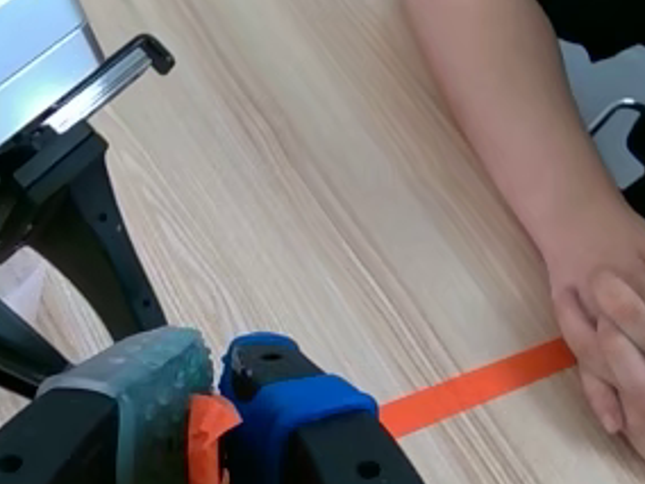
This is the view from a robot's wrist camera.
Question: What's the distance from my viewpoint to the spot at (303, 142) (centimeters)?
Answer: Somewhere near 57.8 centimeters.

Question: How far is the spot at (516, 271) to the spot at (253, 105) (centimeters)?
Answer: Just about 19.8 centimeters.

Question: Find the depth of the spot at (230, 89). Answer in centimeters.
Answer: 58.9 centimeters, roughly.

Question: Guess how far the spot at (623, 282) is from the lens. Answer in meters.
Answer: The camera is 0.481 meters from the spot at (623, 282).

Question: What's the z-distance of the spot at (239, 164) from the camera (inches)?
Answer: Maybe 21.6 inches.

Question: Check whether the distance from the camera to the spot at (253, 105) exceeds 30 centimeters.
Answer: yes

